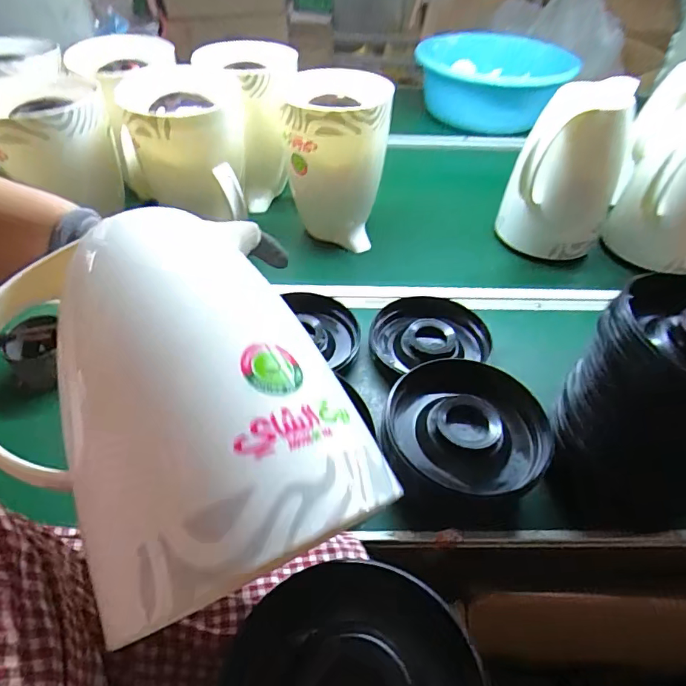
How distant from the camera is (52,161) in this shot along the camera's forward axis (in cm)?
62.1

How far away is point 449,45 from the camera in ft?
3.881

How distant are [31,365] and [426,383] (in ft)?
1.435

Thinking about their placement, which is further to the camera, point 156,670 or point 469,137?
point 469,137

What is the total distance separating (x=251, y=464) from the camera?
0.208 m

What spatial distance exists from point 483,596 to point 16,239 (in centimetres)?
49.4

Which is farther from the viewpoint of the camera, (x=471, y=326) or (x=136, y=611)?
(x=471, y=326)

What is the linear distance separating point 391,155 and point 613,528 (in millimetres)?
875

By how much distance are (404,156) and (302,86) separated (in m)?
0.403

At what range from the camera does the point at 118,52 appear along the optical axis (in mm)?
781

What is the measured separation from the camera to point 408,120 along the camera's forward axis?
1135 mm

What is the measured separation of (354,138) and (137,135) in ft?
0.949

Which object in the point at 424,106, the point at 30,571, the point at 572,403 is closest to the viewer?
the point at 30,571

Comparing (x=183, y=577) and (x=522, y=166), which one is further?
(x=522, y=166)

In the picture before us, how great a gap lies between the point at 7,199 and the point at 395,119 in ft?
3.139

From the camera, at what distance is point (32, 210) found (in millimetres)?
331

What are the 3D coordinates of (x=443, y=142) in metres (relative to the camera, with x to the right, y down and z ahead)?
(0.233, -0.464, 1.115)

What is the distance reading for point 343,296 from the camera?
720mm

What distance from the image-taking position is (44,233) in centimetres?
32.9

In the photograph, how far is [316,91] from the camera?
28.98 inches

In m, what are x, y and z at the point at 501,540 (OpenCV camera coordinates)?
(0.156, 0.193, 0.472)

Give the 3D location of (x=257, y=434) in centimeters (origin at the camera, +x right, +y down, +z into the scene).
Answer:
(-3.8, 4.1, 21.5)

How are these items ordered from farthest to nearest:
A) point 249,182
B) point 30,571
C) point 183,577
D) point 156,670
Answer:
point 249,182
point 156,670
point 30,571
point 183,577
